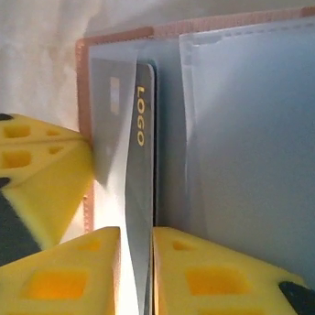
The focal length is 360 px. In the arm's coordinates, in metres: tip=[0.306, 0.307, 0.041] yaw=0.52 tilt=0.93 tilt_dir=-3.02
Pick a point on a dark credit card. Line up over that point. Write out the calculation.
Dark credit card: pixel (144, 133)
Where the gripper would land: (187, 223)
Offset right in the image ~ -0.019 m
Offset up in the image ~ 0.023 m
Image right, in the arm's axes = (cos(yaw), sin(yaw)) = (cos(0.52), sin(0.52)) = (0.868, 0.497)
Image up, in the arm's axes = (-sin(yaw), cos(yaw)) = (-0.497, 0.868)
Move = offset right * image right + offset up * image up = -0.019 * (0.868, 0.497) + 0.023 * (-0.497, 0.868) = (-0.028, 0.011) m
Target = tip + move = (0.306, 0.307) + (-0.028, 0.011) = (0.278, 0.318) m
Length of the move = sqrt((-0.028)**2 + 0.011**2) = 0.030 m
Already lined up (within 0.02 m)? 0.030 >= 0.02, so no
